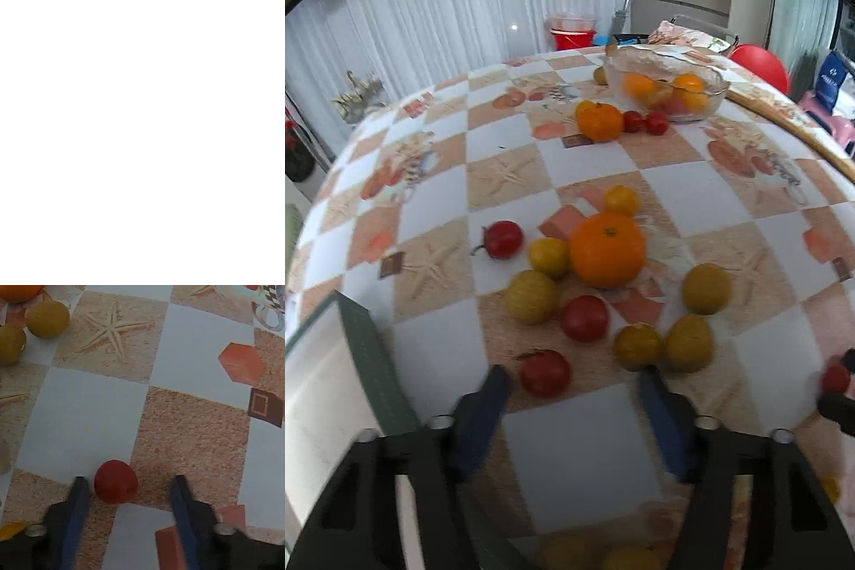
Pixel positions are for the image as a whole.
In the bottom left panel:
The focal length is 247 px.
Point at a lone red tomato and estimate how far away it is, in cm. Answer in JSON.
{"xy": [116, 486], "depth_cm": 11.1}
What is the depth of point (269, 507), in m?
0.119
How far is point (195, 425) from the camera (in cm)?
13.4
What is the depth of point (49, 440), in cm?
13.4
